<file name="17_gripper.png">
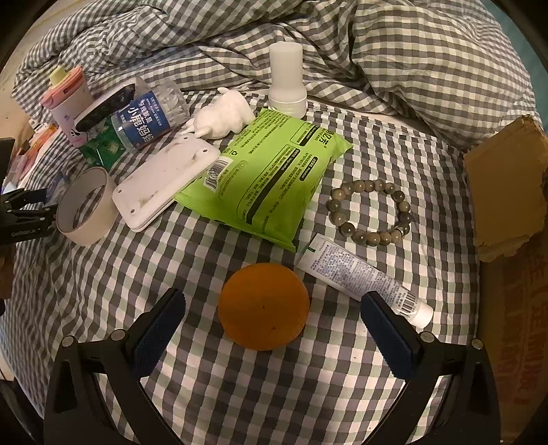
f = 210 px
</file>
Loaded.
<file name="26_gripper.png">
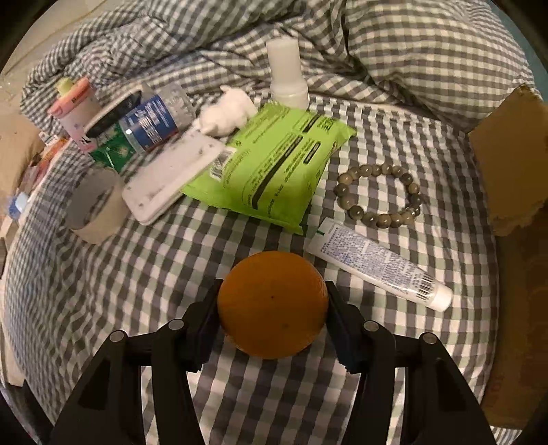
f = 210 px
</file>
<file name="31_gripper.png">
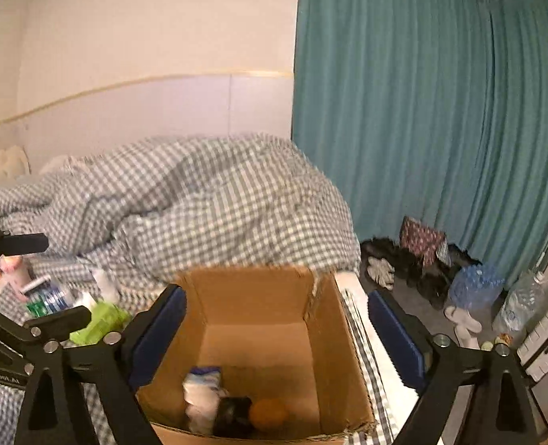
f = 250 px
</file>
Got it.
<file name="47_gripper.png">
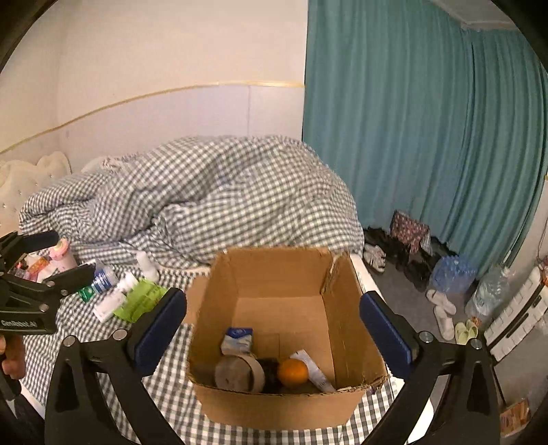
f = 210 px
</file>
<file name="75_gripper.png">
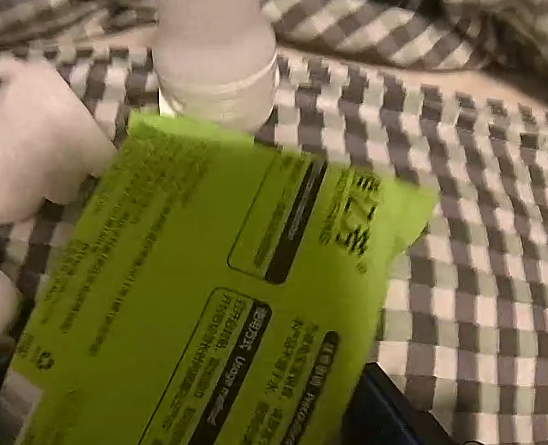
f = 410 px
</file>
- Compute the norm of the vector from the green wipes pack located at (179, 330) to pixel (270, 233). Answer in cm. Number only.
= 3.2
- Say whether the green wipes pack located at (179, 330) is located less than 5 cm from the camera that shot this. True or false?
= False
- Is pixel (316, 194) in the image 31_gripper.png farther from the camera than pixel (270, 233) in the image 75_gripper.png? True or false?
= True
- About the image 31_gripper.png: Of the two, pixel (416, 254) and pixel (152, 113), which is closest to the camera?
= pixel (152, 113)
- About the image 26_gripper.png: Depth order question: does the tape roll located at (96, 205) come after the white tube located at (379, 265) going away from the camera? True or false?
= True
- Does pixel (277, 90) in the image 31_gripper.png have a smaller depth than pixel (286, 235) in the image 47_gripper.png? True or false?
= False
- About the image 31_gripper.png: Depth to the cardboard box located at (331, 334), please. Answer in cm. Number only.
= 34.0
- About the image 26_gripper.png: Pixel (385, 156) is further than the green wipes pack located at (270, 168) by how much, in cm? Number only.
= 4.0
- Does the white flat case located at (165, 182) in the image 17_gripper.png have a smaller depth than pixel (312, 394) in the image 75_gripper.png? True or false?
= False
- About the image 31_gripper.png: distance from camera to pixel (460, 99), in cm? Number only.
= 124.3
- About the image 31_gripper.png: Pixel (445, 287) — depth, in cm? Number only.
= 129.6
